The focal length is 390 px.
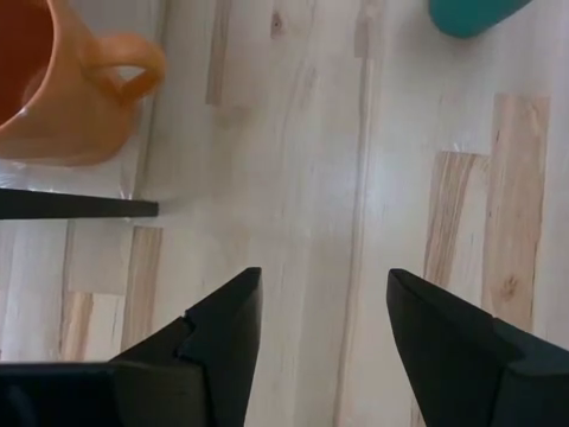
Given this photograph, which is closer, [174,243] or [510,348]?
[510,348]

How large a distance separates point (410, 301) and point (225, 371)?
45 millimetres

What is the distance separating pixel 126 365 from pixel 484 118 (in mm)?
316

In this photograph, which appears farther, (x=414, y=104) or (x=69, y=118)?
(x=414, y=104)

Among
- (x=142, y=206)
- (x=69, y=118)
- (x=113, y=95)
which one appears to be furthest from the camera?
(x=142, y=206)

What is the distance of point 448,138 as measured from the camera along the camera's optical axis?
0.289 meters

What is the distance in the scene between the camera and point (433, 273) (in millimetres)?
286

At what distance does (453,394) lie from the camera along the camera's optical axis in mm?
71

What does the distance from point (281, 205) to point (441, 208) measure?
0.121 meters

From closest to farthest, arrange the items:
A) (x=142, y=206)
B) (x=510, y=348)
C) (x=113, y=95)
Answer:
1. (x=510, y=348)
2. (x=113, y=95)
3. (x=142, y=206)

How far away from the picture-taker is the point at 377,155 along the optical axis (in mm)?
289

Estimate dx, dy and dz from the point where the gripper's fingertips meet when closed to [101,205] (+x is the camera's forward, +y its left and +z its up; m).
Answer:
(0.089, 0.106, 0.024)

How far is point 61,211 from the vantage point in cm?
16.5

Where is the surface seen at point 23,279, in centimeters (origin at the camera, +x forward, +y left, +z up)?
(28.7, 19.5, -4.9)

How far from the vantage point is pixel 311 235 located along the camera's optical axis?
0.287m

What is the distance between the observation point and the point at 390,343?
0.284m

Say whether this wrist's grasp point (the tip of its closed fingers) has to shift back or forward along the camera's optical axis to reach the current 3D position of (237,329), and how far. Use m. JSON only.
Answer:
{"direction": "back", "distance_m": 0.033}

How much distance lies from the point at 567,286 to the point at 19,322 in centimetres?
41.3

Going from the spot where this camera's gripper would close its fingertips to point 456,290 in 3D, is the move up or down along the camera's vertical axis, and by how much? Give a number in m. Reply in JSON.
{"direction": "down", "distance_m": 0.038}

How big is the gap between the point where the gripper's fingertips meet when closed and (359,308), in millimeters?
189

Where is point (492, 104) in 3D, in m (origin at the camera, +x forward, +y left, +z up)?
(0.290, -0.159, 0.083)

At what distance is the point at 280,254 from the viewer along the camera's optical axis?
0.942 ft

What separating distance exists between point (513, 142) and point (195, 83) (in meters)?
0.247

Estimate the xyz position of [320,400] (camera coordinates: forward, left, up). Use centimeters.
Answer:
(28.3, -2.7, -13.9)

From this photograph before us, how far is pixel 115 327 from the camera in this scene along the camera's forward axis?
11.26 inches

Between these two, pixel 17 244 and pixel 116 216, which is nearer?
pixel 116 216

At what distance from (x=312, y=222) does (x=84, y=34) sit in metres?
0.182
